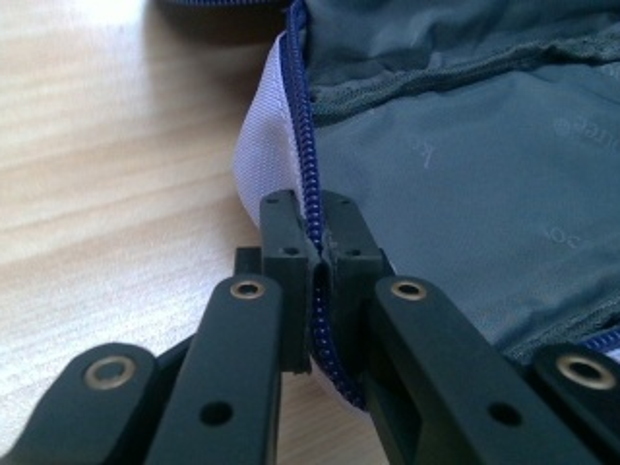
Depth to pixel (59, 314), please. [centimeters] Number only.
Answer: 11.2
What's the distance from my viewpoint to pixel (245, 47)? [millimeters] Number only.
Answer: 173
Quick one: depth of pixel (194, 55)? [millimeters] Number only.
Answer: 165
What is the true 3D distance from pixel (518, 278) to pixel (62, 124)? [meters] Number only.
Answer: 0.165
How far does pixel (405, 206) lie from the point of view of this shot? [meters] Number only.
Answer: 0.159
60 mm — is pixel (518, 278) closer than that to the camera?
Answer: No.
